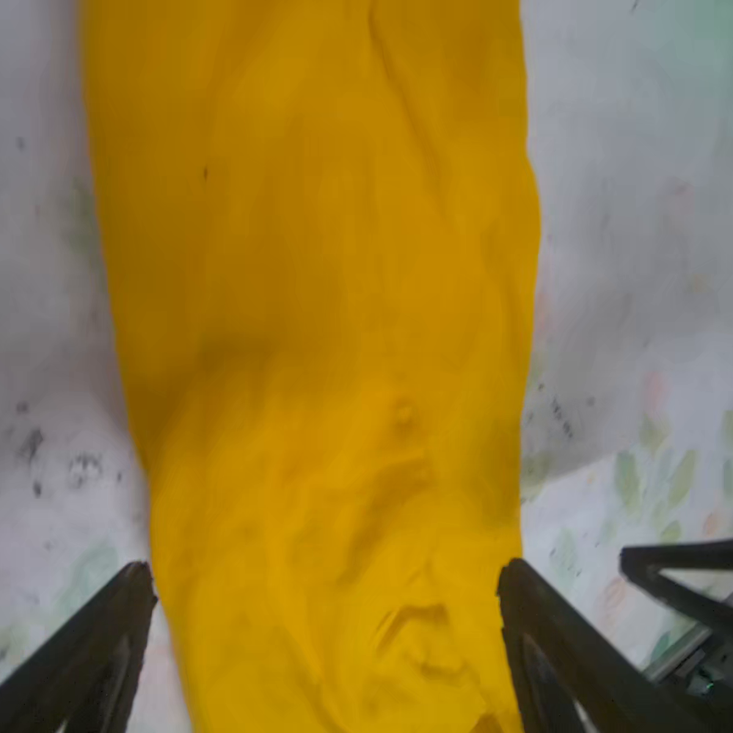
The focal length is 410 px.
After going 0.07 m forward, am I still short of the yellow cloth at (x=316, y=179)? yes
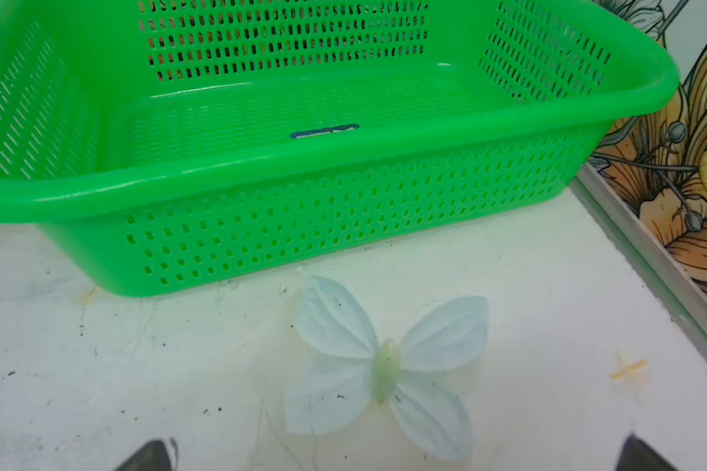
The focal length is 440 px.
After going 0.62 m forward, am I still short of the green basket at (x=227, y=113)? no
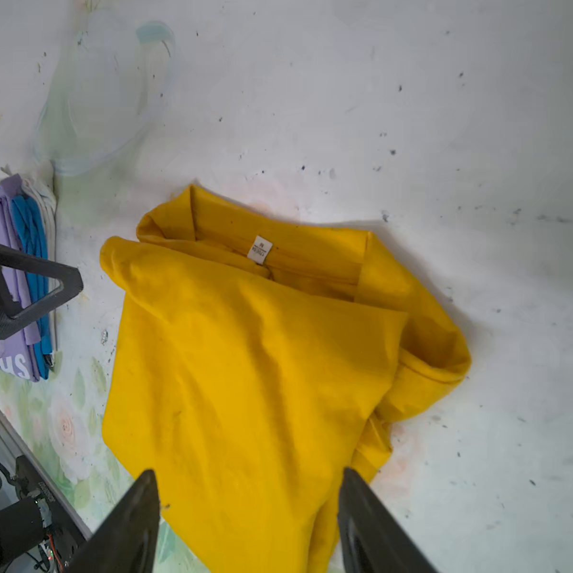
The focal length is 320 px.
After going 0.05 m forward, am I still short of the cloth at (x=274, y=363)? yes
